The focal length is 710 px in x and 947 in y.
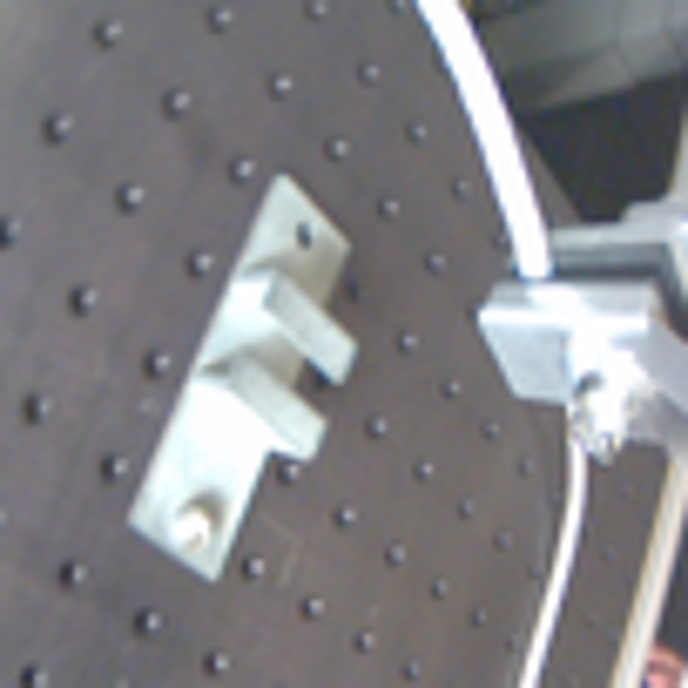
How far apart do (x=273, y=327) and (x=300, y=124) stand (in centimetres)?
5.7

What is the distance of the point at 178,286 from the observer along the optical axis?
19.5cm

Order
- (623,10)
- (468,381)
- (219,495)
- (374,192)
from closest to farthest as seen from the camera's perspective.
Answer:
(219,495) < (374,192) < (468,381) < (623,10)

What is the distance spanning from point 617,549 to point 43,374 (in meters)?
0.265

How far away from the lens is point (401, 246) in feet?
0.788

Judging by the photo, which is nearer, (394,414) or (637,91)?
(394,414)

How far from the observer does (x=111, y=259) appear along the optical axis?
0.183 metres

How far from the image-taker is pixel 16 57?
0.166 metres

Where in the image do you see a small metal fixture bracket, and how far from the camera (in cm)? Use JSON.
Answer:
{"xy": [252, 387], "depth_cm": 17.8}

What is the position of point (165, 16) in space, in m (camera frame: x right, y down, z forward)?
(-0.051, -0.070, 0.190)

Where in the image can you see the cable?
(448,30)

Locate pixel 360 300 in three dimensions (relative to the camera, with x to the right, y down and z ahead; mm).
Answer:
(6, -11, 231)

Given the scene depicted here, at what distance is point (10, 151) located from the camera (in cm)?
16.7

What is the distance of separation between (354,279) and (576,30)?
0.650 metres

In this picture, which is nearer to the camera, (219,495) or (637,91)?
(219,495)

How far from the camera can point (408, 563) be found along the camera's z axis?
0.245 m

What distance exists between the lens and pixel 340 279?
227mm

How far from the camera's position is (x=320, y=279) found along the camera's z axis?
8.57 inches

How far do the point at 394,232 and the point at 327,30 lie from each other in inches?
2.20
